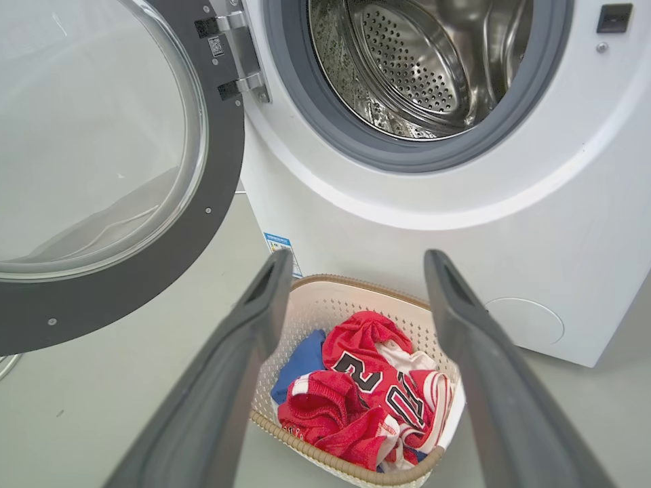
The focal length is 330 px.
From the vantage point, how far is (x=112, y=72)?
384mm

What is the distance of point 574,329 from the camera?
0.44 m

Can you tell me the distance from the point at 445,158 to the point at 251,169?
33.3cm

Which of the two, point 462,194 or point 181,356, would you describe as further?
point 181,356

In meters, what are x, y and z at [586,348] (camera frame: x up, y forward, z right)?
(-0.150, 0.446, 0.375)

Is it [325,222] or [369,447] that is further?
[325,222]

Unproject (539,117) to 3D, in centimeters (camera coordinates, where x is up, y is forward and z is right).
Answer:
(13.0, 32.1, 21.8)

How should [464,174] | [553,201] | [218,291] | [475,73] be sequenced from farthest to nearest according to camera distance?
1. [218,291]
2. [475,73]
3. [464,174]
4. [553,201]

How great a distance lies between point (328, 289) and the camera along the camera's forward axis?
0.56 m

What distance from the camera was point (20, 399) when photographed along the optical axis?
68.7 centimetres

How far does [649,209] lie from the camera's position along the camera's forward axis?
0.30 m

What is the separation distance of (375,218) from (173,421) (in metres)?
0.46

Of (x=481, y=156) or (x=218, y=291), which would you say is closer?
(x=481, y=156)

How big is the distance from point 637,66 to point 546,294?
28.1cm

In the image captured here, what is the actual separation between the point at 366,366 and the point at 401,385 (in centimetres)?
5.7

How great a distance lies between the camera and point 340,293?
56.0 centimetres

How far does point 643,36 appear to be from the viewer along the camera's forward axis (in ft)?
0.78

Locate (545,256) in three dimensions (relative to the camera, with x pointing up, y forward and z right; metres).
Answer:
(-0.015, 0.391, 0.272)

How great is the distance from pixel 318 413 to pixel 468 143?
0.39 meters

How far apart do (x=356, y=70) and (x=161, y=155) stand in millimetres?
505

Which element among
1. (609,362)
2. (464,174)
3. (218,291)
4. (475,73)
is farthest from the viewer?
(218,291)

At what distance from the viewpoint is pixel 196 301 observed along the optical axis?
80.7 centimetres

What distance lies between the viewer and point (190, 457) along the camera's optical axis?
2.25 inches
